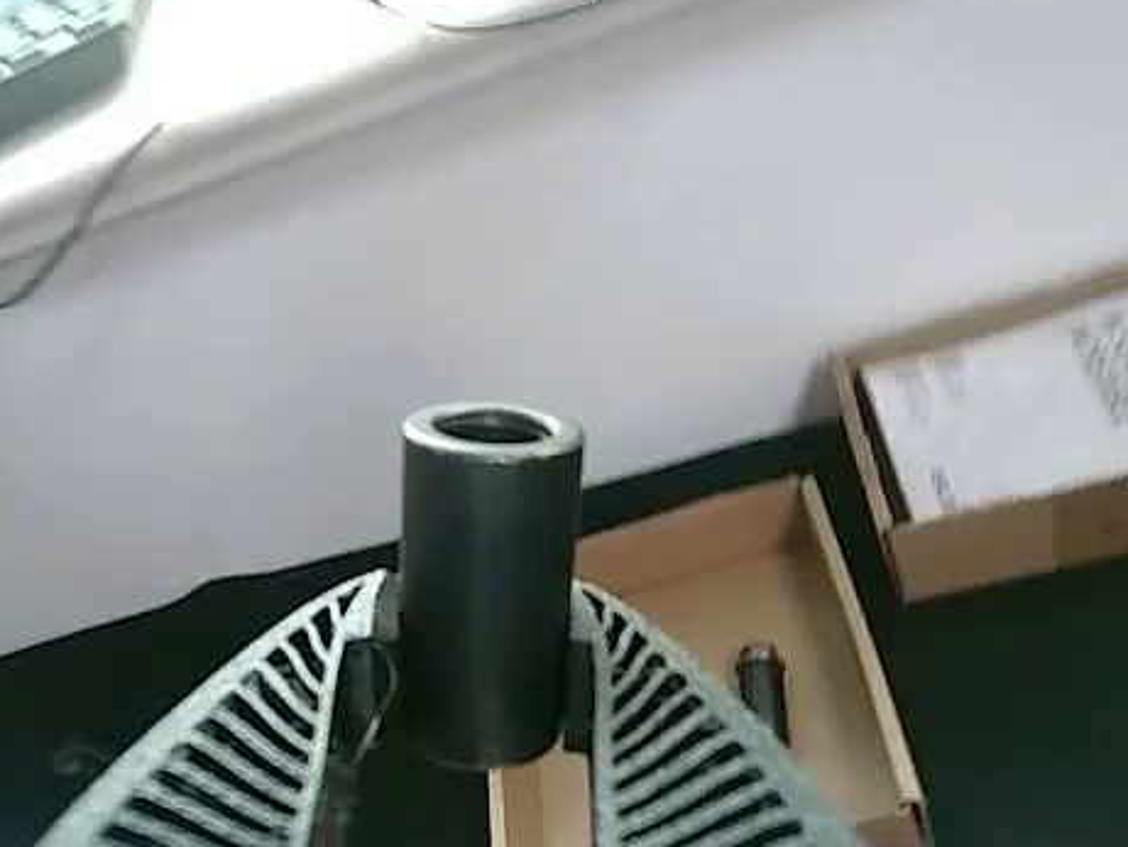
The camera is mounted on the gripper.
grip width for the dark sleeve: 2 cm
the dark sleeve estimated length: 4 cm
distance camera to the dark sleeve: 12 cm
